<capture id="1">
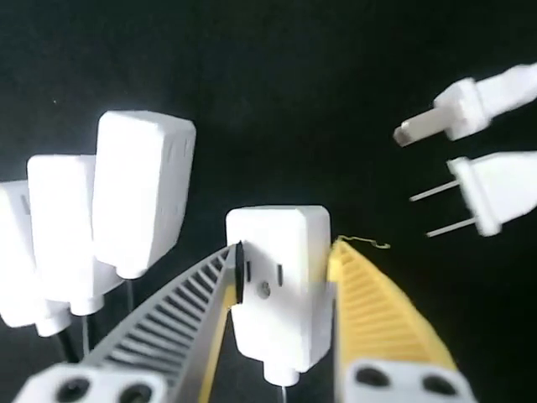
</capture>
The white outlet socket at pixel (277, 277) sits 11.1 cm from the camera.
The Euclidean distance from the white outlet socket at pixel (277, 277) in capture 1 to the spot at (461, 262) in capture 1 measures 6.2 cm.
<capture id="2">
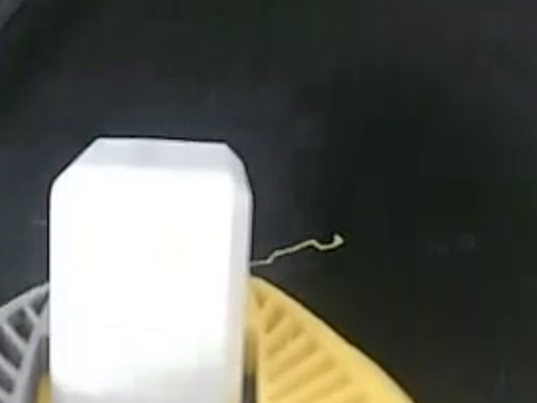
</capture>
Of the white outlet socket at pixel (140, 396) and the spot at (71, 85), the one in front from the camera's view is the white outlet socket at pixel (140, 396).
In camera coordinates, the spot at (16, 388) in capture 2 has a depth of 10.3 cm.
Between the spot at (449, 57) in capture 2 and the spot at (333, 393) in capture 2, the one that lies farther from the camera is the spot at (449, 57) in capture 2.
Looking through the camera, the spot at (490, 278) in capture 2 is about 17.1 cm away.
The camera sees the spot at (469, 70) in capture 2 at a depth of 17.3 cm.
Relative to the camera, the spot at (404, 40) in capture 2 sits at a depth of 17.3 cm.
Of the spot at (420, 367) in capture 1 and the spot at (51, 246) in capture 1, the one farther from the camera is the spot at (51, 246) in capture 1.
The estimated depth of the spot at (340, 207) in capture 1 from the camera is 13.0 cm.
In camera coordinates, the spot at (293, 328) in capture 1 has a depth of 10.9 cm.
